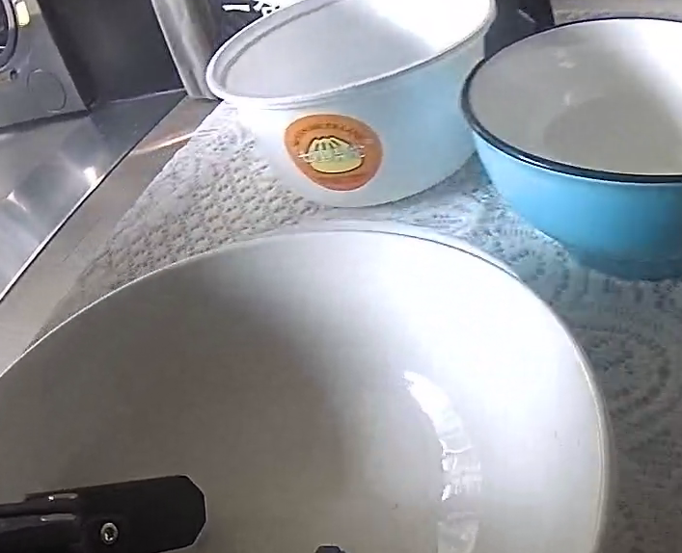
Depth check: which is nearer the camera, the surface at (116, 109) or the surface at (63, 481)? Answer in a sentence.
Measured from the camera, the closer of the surface at (116, 109) and the surface at (63, 481) is the surface at (63, 481).
Say which is more distant from the camera: the surface at (174, 365) or the surface at (483, 117). Answer in a sentence.
As for the surface at (174, 365) and the surface at (483, 117), the farther away is the surface at (483, 117).
Does the surface at (595, 285) fall at a range of less than 39 centimeters from the camera? Write 1 for yes and 0 for no.
1
If I'm looking through this camera, how far away is the surface at (56, 522) in centimetres? Tell me briefly.
The depth of the surface at (56, 522) is 11.5 centimeters.
Checking: how far is the surface at (175, 460) from my camera right now in centimetres? Answer in a sentence.
From the lens, the surface at (175, 460) is about 17.2 centimeters away.
